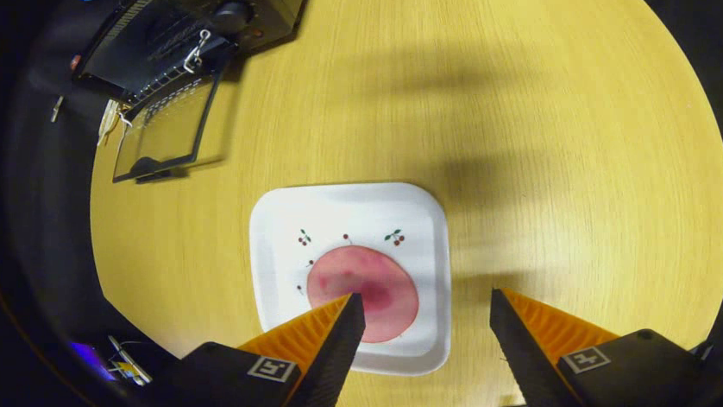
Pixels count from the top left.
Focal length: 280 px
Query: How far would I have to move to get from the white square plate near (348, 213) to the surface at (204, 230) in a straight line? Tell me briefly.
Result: It comes to 18.1 centimeters.
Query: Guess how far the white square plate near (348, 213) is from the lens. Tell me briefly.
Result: Close to 21.0 centimeters.
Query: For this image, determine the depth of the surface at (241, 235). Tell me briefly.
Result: Around 25.6 centimeters.
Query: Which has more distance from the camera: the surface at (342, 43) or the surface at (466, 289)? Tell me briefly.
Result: It's the surface at (342, 43).
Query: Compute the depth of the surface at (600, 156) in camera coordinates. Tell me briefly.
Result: Approximately 15.1 centimeters.
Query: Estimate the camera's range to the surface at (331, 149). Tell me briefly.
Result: It's 22.5 centimeters away.
